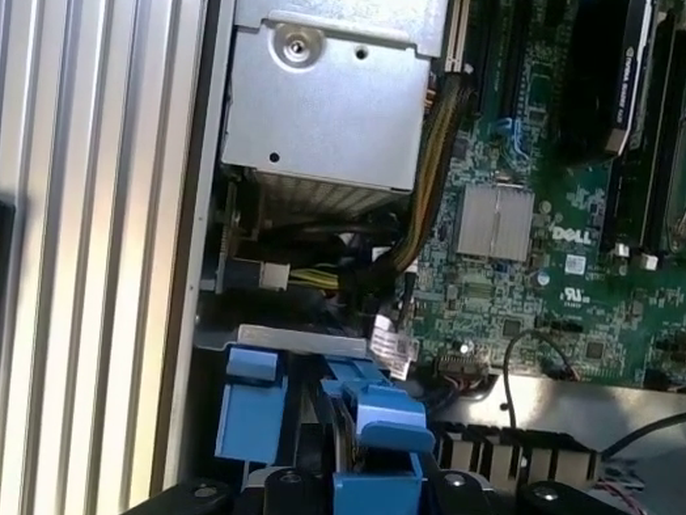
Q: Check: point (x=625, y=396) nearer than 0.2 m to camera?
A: no
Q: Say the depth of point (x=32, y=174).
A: 0.311 m
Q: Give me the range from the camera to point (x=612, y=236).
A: 0.327 m
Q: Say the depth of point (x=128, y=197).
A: 0.319 m
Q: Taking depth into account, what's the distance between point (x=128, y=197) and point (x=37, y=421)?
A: 0.154 m
